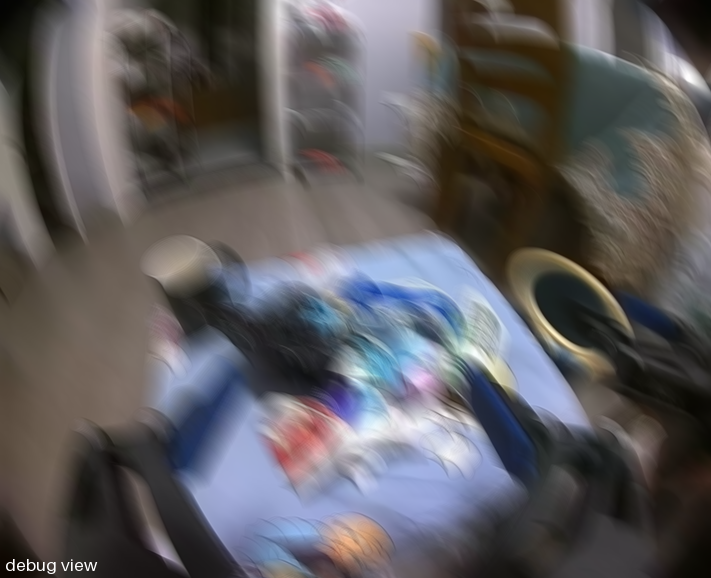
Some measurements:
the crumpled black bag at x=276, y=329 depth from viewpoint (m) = 0.278
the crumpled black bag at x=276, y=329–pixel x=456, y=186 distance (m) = 0.834
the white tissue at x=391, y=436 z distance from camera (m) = 0.226
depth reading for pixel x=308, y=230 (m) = 0.993
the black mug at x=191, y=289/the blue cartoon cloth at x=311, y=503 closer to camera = blue cartoon cloth
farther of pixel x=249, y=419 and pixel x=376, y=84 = pixel x=376, y=84
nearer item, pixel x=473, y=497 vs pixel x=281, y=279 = pixel x=473, y=497
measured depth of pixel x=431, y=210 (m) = 1.058
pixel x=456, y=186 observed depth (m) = 0.857
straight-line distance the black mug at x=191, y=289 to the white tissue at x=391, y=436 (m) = 0.261
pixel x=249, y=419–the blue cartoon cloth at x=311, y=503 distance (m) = 0.114
